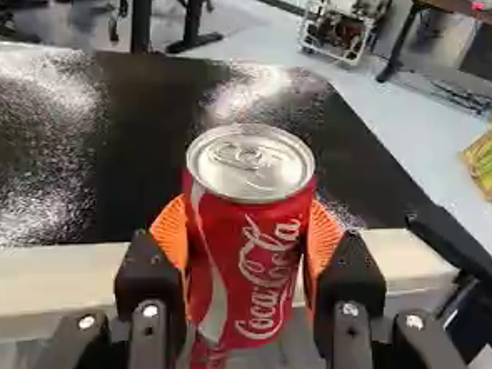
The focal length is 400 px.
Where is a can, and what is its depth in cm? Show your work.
Location: (229, 249)
Endpoints: (189, 238), (302, 238)
Size in pixels = 302 - 189 = 113 px
Physical size ≈ 4.3 cm
Distance = focal length · physical size / size in pixels = 400 · 4.3 / 113 = 15.2 cm
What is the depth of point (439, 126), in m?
2.62
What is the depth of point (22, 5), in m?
2.71
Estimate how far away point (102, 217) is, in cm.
29.6
